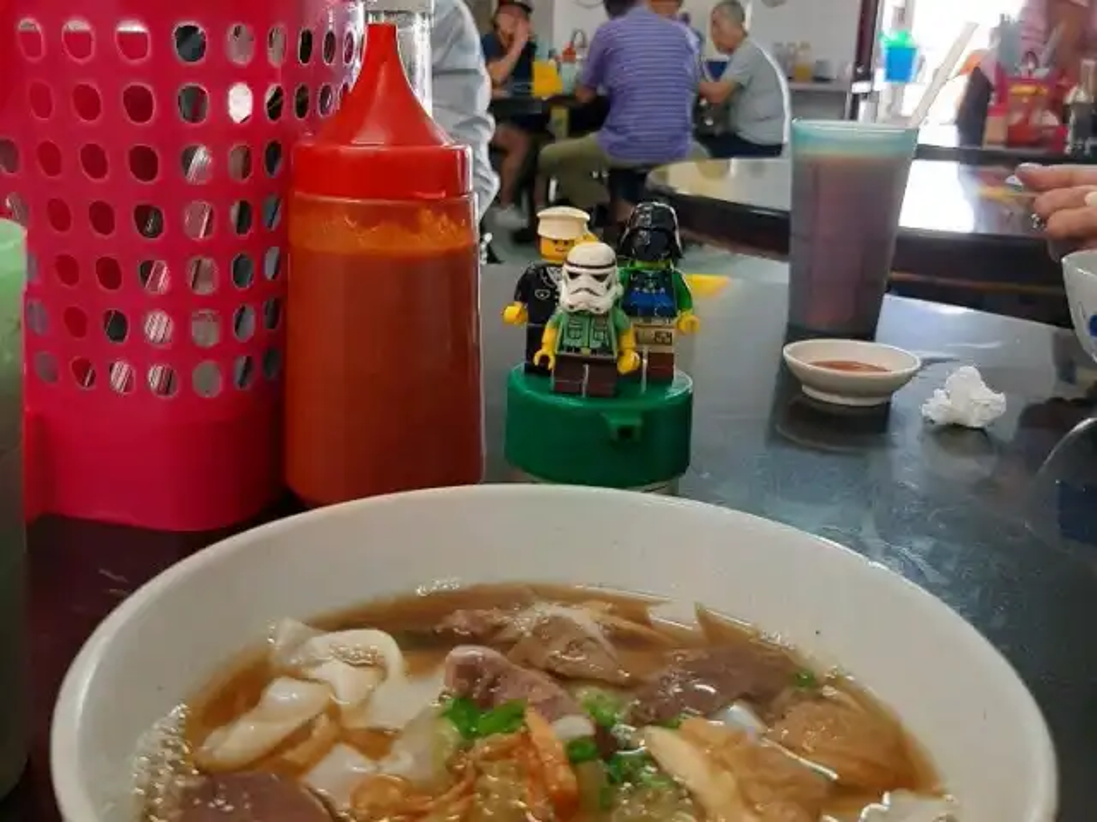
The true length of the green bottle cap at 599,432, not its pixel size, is 4.5 cm.
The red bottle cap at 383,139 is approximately 4.1 cm in width.
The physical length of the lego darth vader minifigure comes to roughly 4.5 cm.
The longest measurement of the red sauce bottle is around 10.9 cm.
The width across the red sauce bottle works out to 4.4 cm.
